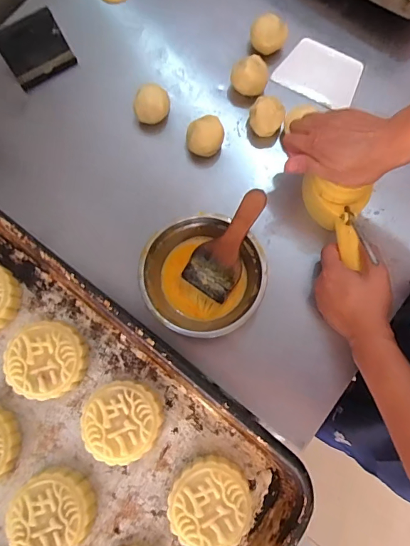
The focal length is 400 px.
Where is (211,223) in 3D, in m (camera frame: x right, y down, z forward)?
(0.009, -0.068, 0.545)

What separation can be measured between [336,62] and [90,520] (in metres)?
0.686

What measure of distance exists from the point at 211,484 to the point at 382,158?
384mm

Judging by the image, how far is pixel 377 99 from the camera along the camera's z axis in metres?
0.643

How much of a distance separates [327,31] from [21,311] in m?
0.632

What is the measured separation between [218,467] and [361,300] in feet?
0.855

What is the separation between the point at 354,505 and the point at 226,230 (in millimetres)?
1209

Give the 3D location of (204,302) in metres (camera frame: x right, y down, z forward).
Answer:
(0.000, 0.041, 0.554)

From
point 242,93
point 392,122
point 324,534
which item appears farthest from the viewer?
point 324,534

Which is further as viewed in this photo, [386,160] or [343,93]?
[343,93]

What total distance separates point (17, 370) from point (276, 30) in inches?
23.11

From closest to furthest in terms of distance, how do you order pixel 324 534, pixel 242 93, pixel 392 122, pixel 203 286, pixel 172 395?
pixel 172 395 < pixel 392 122 < pixel 203 286 < pixel 242 93 < pixel 324 534

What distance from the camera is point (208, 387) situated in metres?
0.318

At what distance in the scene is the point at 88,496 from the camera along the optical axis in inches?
12.97

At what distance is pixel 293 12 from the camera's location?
656 mm

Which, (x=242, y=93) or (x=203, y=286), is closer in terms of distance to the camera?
(x=203, y=286)

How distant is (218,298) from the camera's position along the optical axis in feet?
1.789

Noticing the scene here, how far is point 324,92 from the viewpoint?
0.625 meters

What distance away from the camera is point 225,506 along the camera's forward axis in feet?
1.036

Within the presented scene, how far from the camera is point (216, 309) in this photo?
1.797ft

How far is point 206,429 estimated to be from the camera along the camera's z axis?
0.351m

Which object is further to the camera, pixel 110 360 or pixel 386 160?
pixel 386 160

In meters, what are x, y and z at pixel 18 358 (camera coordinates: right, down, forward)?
(-0.160, 0.074, 0.340)
